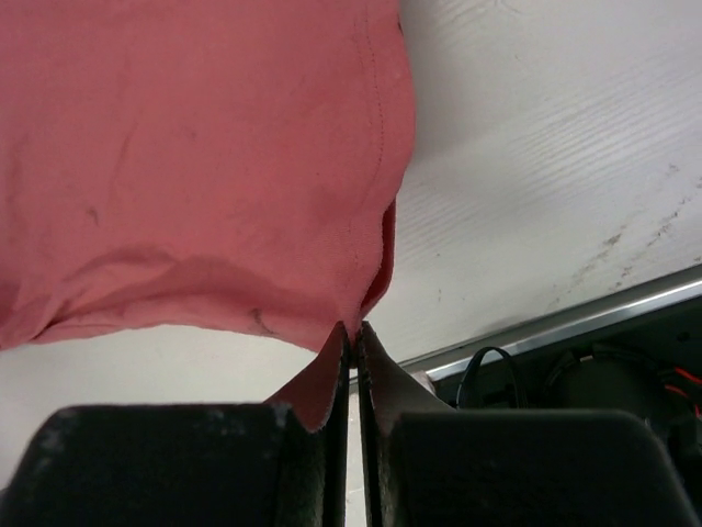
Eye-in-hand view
Tell me which of the surface at (47, 289) and the cloth at (197, 154) is more distant from the lens.
surface at (47, 289)
What distance separates the surface at (82, 253) from the camera in mm? Leave out the unit.
330
I want the one farther from the camera, the surface at (144, 35) or the surface at (74, 174).
surface at (74, 174)
The surface at (297, 176) — depth in mm? Leave out the unit.
257
I need the actual distance from the surface at (297, 176) to the cloth at (197, 154), not the on-screen one. Give it in mm. Leave out the unit.
70
what's the real distance the surface at (144, 35) to the surface at (74, 174)
Give it in mm. Leave out the unit.
118
